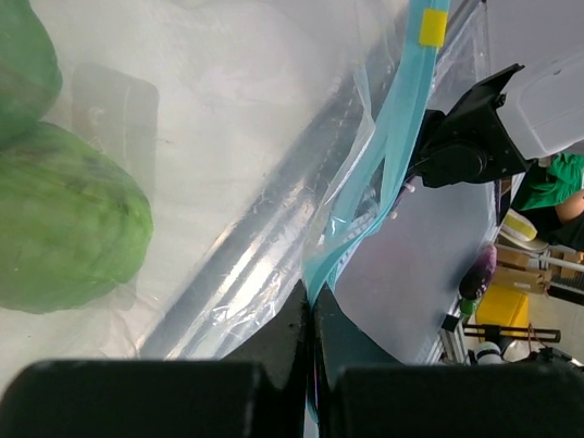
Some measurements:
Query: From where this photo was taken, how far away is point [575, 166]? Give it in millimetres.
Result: Estimated at 1144 mm.
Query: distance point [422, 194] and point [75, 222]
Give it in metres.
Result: About 0.457 m, straight-line.
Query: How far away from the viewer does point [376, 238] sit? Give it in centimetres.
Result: The depth is 48.5 cm.
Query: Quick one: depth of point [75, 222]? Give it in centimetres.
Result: 17.7 cm.
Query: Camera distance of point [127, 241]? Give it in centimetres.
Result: Close to 19.6 cm.
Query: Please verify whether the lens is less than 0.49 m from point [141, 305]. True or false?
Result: True.
